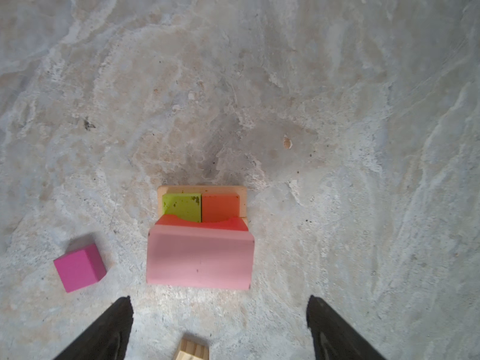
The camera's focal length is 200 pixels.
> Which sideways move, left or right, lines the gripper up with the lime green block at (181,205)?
Left.
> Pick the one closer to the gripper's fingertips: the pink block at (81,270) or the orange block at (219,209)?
The orange block.
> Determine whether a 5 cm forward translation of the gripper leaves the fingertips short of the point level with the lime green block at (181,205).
Yes.
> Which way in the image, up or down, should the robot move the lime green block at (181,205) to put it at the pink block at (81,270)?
Down.
